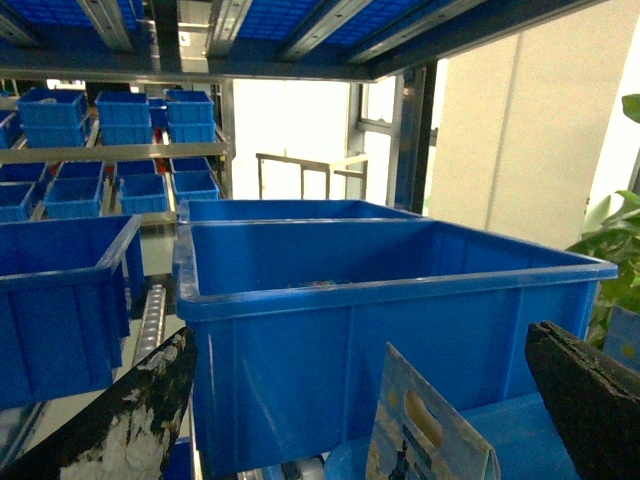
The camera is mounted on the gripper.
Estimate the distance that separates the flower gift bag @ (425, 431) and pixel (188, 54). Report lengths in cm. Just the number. 78.6
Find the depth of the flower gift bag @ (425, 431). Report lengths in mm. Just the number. 255
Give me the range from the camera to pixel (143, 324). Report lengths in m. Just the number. 0.761
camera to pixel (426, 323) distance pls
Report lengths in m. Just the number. 0.382
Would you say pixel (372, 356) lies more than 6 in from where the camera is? yes
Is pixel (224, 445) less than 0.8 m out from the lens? yes
